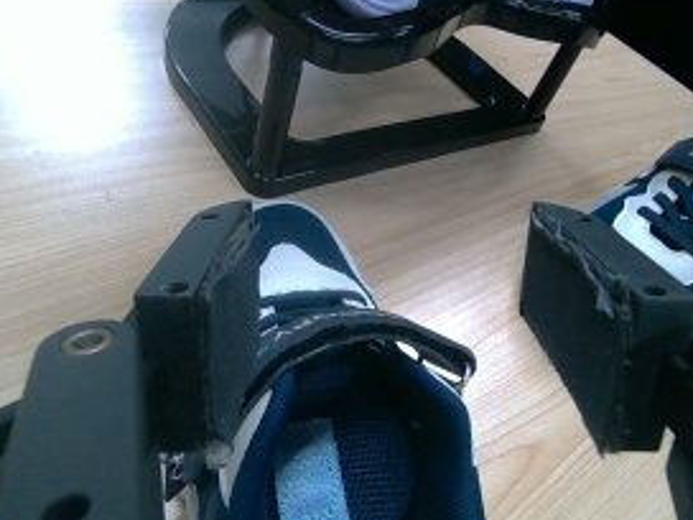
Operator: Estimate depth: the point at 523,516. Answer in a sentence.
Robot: The estimated depth of the point at 523,516 from the camera is 9.1 in.
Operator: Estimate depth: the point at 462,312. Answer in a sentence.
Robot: The estimated depth of the point at 462,312 from the camera is 11.7 in.
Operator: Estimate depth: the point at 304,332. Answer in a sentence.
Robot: The estimated depth of the point at 304,332 from the camera is 5.7 in.
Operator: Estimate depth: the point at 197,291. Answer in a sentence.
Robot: The estimated depth of the point at 197,291 from the camera is 3.1 in.
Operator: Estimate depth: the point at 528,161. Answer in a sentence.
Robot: The estimated depth of the point at 528,161 from the camera is 16.3 in.
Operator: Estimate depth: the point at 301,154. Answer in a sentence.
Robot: The estimated depth of the point at 301,154 from the camera is 12.9 in.
